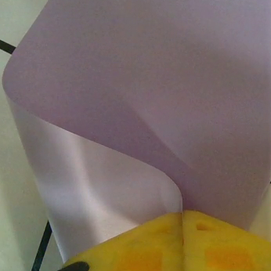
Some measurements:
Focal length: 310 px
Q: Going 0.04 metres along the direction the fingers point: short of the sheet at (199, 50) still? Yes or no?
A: No
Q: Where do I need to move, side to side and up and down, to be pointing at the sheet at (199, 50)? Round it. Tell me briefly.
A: About 0.01 metres to the right and 0.05 metres up.
